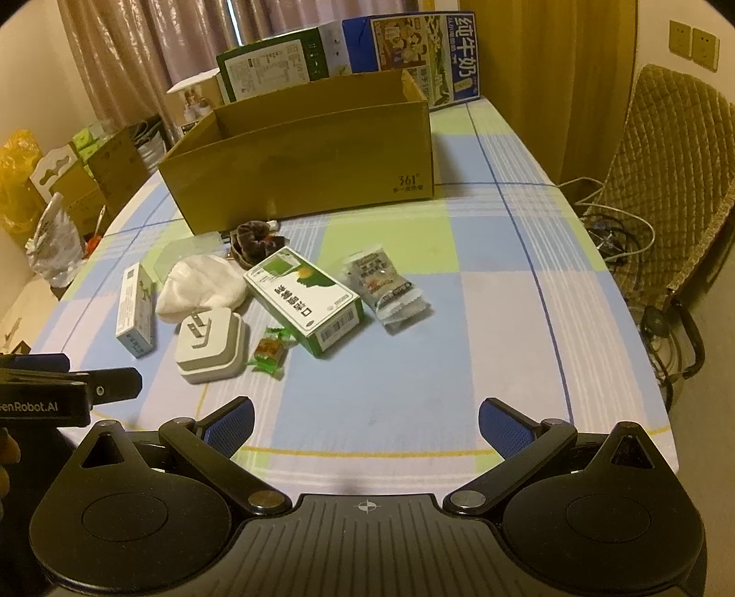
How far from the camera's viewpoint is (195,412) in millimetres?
261

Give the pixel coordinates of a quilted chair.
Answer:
(665, 183)

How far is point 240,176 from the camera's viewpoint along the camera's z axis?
1.211ft

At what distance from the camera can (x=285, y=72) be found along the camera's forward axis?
0.490 m

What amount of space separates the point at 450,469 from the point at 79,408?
0.726 feet

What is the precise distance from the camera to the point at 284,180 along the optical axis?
14.95 inches

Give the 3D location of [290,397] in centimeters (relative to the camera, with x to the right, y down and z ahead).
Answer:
(-6.0, 6.3, 26.1)

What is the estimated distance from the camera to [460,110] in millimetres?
612

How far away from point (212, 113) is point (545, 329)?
582 millimetres

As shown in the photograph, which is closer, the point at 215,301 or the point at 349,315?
the point at 349,315

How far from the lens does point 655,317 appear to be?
361mm

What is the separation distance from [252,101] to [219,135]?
0.269ft

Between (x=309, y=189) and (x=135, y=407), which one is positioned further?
(x=309, y=189)

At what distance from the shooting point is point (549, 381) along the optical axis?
23.4 cm

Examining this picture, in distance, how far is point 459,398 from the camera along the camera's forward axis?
24.1cm

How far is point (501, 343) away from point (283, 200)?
11.96 inches

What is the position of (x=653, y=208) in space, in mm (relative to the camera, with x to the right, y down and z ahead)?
(668, -255, 565)

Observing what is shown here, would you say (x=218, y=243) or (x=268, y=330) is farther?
(x=218, y=243)
